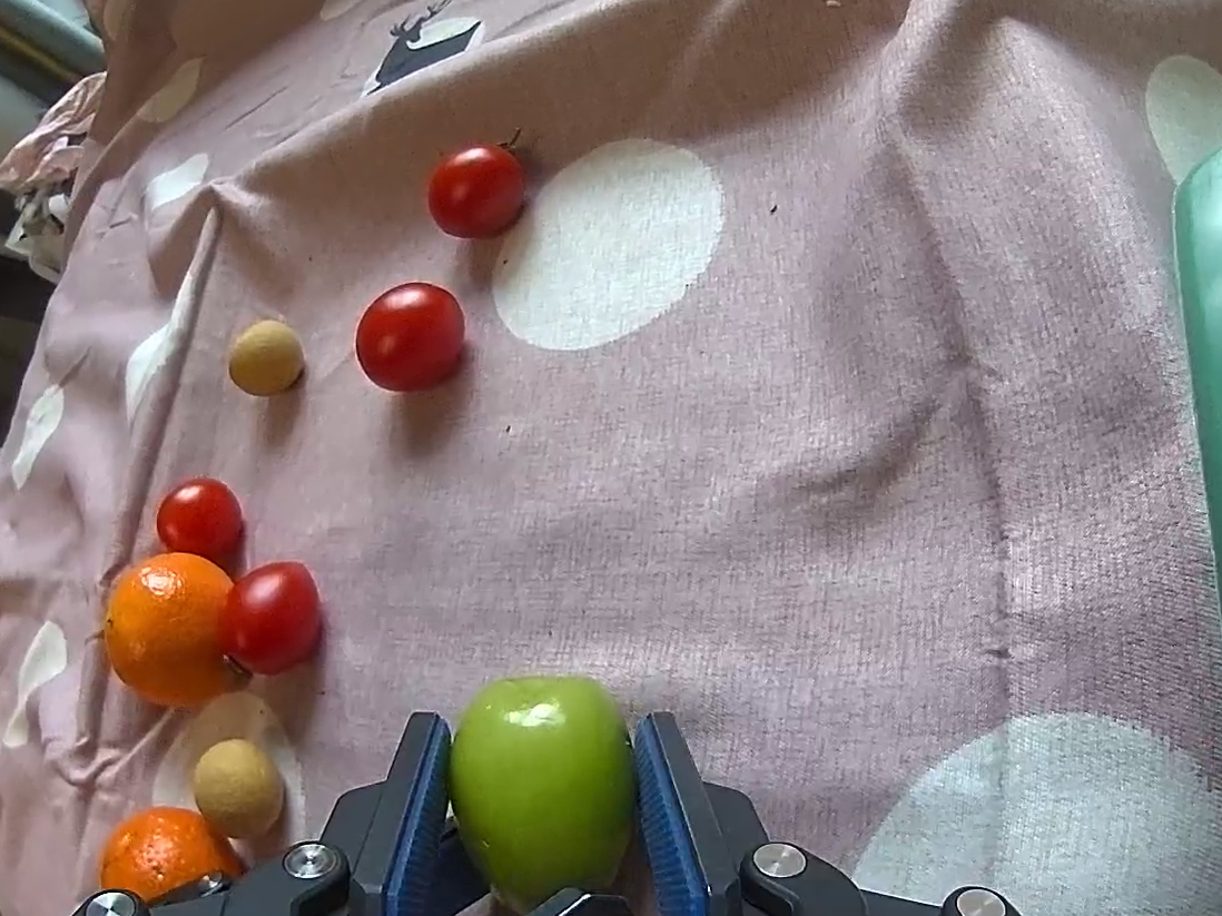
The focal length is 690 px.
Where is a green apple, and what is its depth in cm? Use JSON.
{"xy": [538, 759], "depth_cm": 10.5}
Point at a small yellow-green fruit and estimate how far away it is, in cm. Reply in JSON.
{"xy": [235, 779], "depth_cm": 15.6}
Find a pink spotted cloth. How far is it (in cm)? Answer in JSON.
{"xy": [810, 439], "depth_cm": 12.4}
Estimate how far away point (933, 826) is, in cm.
8.7
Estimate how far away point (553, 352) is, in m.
0.167
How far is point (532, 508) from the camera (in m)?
0.156
